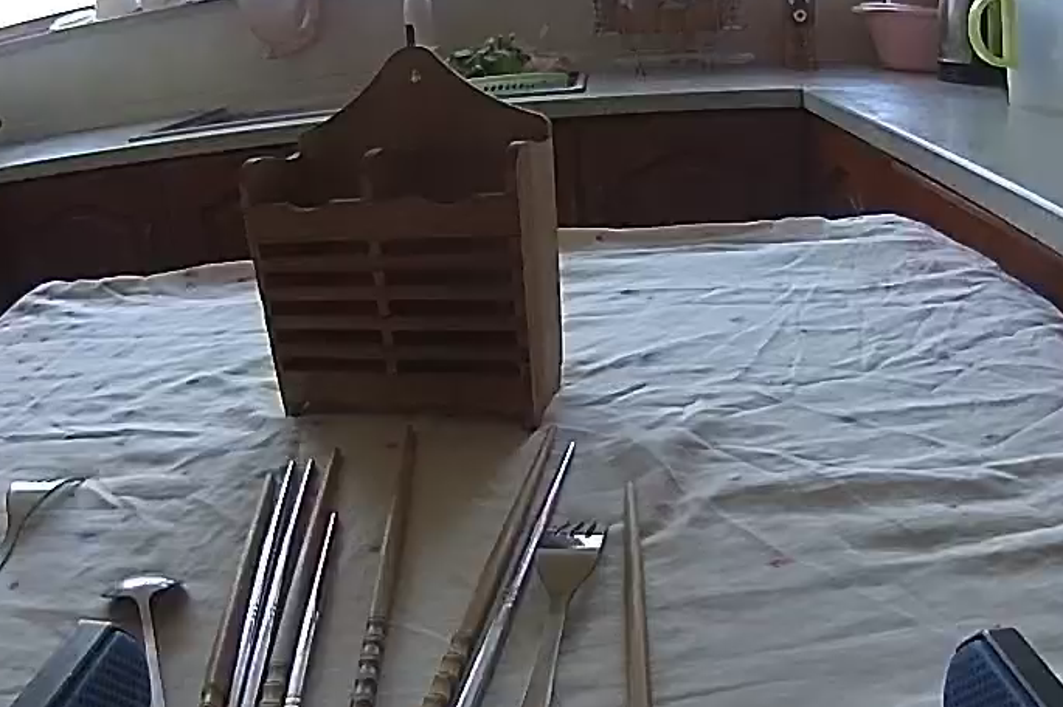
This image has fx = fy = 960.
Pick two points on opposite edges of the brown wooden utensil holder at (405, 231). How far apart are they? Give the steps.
Physical size: about 19.1 cm
Opposite edges: (391, 57), (408, 415)
Size in the image = sqrt((408 - 391)^2 + (415 - 57)^2) = 358 px
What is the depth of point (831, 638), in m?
0.295
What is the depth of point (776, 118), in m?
1.432
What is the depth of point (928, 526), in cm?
34.8
